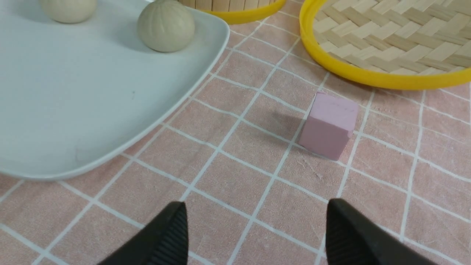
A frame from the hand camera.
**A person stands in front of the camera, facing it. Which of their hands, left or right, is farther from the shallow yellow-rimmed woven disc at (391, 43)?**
right

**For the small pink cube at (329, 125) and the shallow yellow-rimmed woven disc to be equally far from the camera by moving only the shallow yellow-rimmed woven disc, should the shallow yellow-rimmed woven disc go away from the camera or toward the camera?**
toward the camera

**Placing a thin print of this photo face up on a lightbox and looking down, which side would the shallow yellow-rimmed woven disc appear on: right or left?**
right

